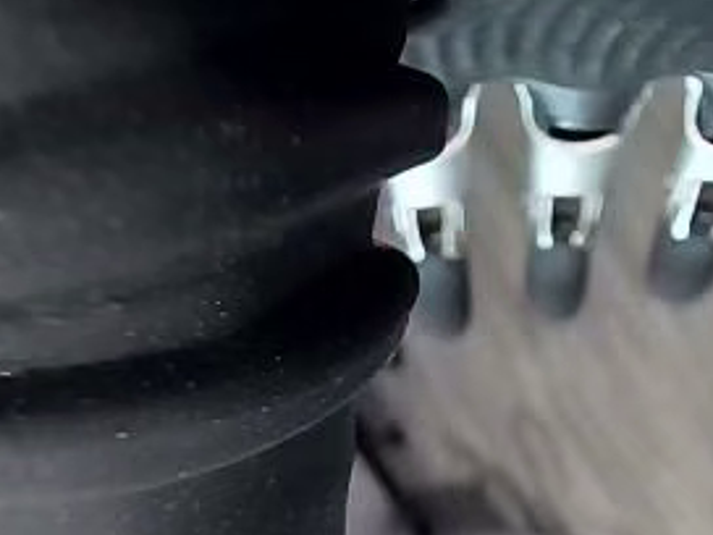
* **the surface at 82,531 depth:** 68 millimeters
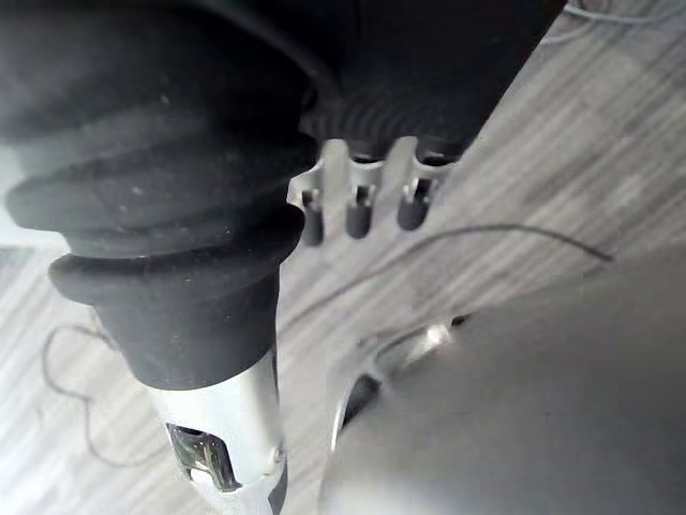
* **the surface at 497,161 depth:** 517 millimeters
